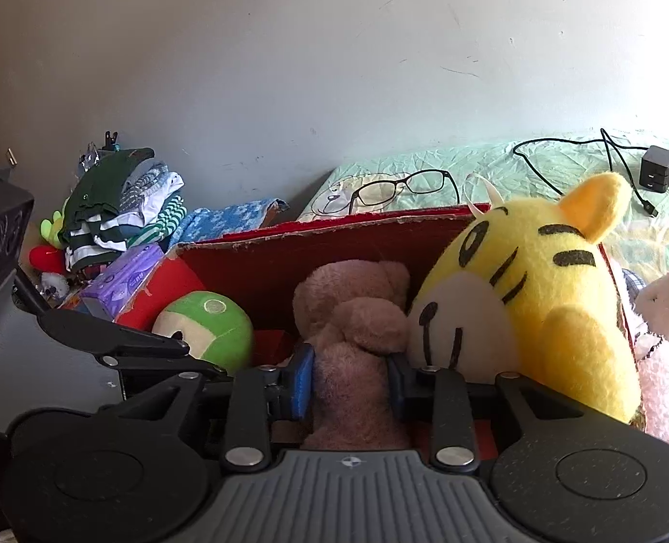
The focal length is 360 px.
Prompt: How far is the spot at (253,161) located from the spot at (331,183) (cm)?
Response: 22.3 centimetres.

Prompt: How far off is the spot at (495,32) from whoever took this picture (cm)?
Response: 41.0 centimetres.

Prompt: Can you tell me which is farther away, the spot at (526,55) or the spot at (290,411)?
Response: The spot at (526,55).

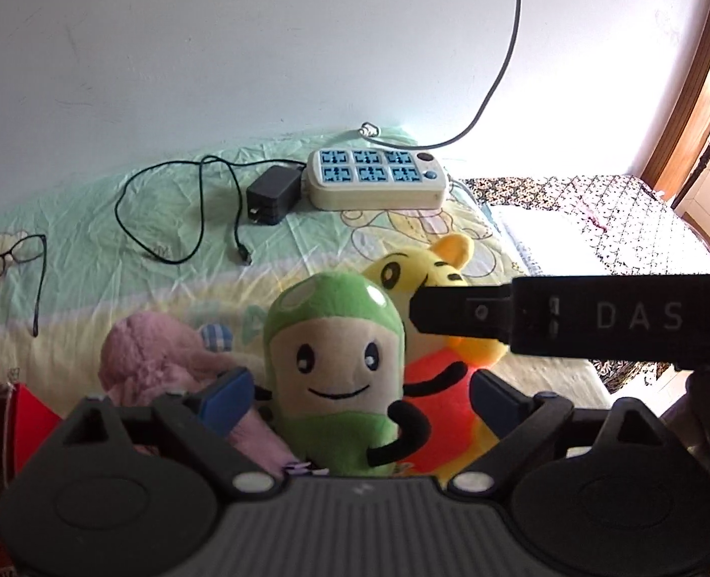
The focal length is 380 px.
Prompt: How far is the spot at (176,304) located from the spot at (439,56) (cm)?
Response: 51.6 centimetres.

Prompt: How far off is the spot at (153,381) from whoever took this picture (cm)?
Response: 17.2 centimetres.

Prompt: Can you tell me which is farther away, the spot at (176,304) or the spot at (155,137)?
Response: The spot at (155,137).

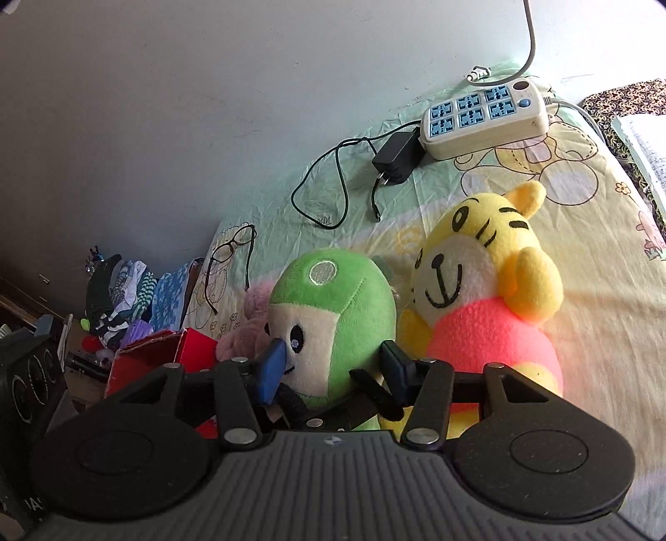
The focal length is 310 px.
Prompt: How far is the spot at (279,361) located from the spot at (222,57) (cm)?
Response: 53.5 centimetres.

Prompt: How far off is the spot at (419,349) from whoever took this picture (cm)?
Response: 22.9 centimetres.

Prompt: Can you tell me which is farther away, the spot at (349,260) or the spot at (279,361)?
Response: The spot at (349,260).

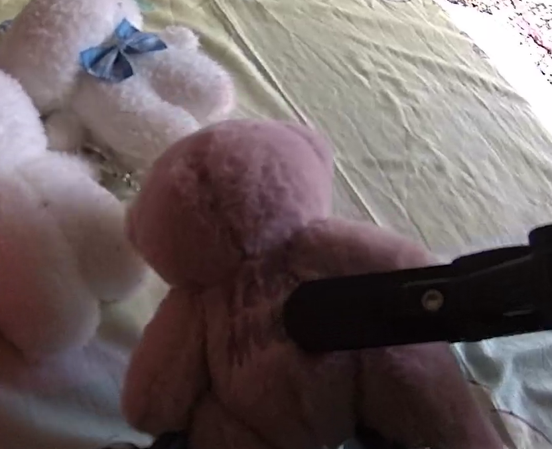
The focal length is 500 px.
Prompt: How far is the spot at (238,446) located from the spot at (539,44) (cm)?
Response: 87.6 centimetres.

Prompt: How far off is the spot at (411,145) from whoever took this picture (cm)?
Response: 28.6 centimetres.

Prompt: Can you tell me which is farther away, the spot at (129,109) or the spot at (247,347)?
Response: The spot at (129,109).

